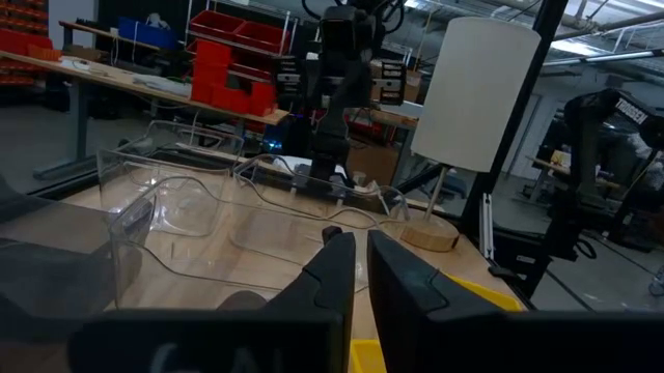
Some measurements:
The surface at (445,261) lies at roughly 0.62 m from the camera.
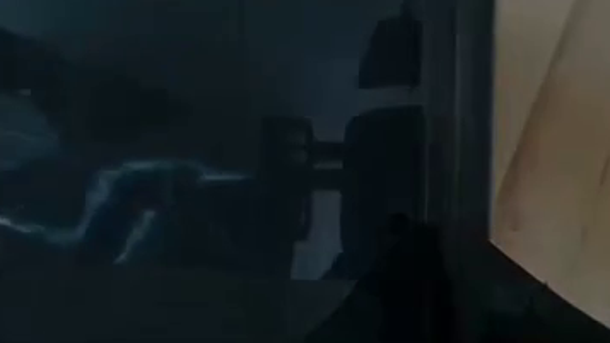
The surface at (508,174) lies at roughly 0.19 m from the camera.
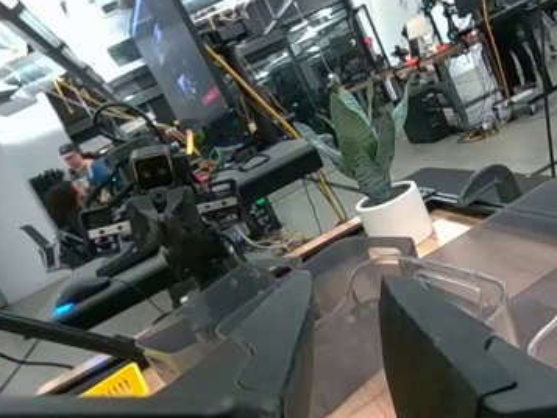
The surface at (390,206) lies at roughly 0.68 m from the camera.
